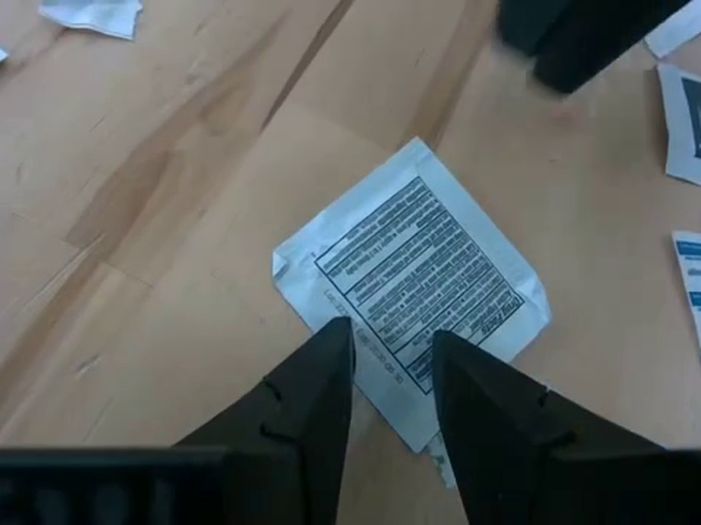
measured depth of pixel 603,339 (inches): 5
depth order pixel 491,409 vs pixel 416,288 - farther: pixel 416,288
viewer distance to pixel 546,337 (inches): 5
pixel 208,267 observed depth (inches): 4
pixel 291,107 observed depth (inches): 5
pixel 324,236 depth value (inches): 5
